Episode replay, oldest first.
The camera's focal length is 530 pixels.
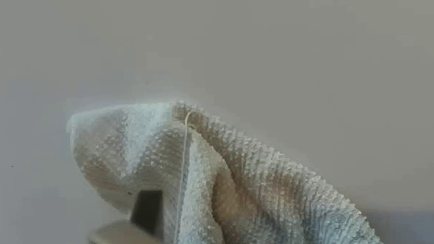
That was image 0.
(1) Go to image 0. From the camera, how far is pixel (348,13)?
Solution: 31.8 cm
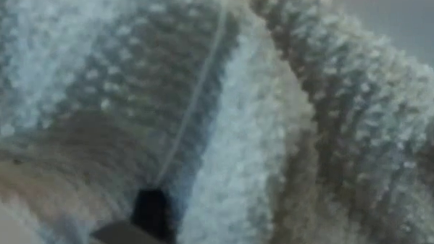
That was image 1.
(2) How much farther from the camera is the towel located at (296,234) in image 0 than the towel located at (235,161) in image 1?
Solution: 22.4 cm
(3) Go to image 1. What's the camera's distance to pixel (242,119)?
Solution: 11.6 cm
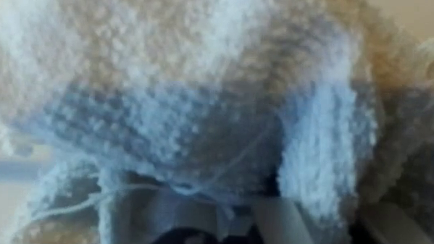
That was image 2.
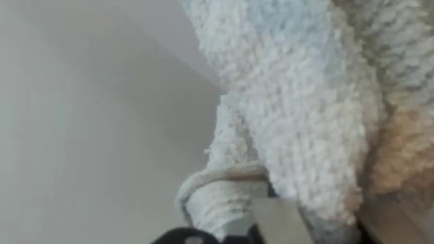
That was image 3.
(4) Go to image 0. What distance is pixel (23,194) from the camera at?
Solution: 42.8 cm
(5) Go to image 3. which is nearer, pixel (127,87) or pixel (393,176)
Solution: pixel (393,176)
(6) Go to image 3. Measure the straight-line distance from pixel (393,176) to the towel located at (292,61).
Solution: 3.8 cm
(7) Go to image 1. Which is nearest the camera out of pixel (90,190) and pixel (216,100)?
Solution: pixel (216,100)
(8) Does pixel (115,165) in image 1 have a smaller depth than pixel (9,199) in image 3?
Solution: yes
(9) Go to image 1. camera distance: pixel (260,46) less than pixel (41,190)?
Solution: yes
